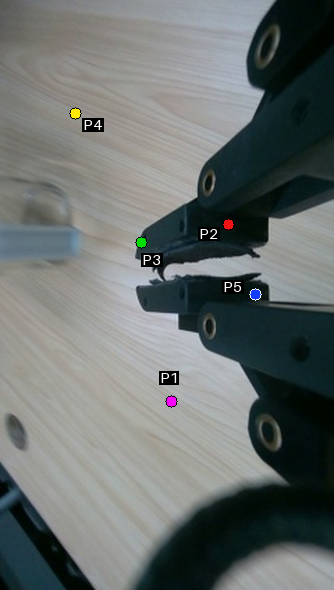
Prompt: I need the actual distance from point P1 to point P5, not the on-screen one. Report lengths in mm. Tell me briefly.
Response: Just about 166 millimetres.

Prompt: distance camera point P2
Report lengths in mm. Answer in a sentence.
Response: The camera is 83 millimetres from point P2.

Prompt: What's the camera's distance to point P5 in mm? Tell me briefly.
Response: 85 millimetres from the camera.

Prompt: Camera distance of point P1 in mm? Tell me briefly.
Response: 229 millimetres.

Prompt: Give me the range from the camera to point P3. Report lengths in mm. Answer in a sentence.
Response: Its depth is about 109 millimetres.

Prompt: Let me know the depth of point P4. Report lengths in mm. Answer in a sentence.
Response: It's about 233 millimetres away.

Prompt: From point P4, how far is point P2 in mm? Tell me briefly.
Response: approx 212 millimetres

